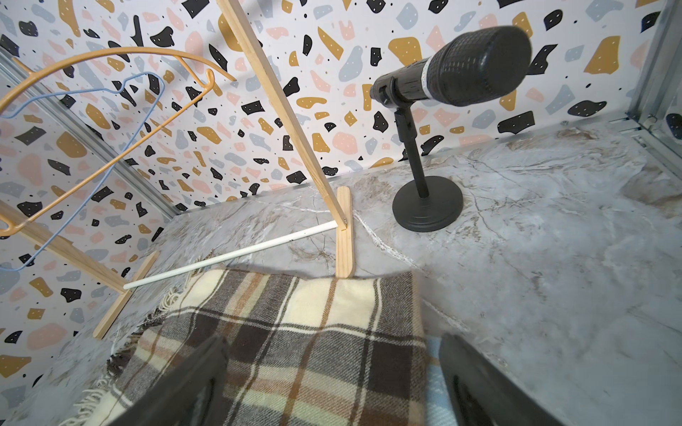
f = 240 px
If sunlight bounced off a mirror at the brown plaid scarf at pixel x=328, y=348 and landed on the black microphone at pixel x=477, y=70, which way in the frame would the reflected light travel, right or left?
right
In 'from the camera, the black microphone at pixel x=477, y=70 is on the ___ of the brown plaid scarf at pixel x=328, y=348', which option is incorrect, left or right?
left
